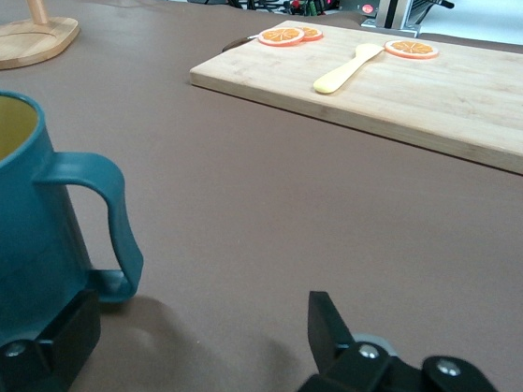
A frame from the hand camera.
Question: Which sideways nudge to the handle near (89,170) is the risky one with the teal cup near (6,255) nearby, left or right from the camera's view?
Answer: left

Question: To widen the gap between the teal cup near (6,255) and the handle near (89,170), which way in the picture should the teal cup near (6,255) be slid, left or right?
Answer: left

